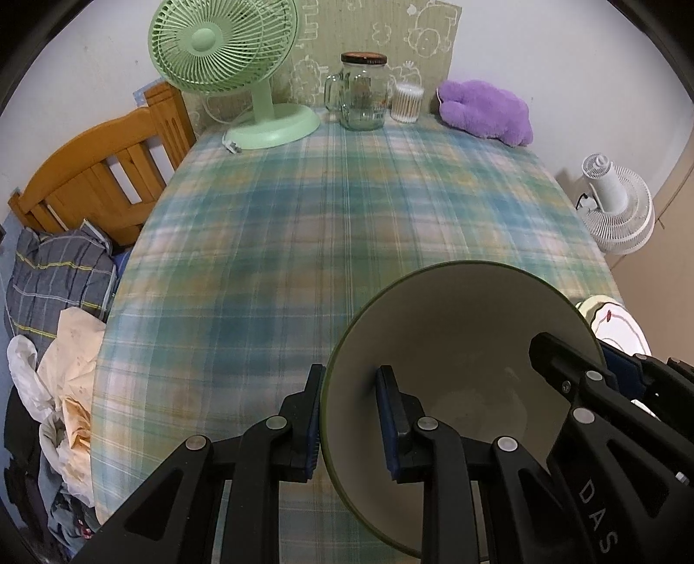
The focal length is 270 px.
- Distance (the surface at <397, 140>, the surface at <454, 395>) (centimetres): 40.1
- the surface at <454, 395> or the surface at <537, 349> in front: surface at <537, 349>
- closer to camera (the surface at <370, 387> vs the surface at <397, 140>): surface at <370, 387>
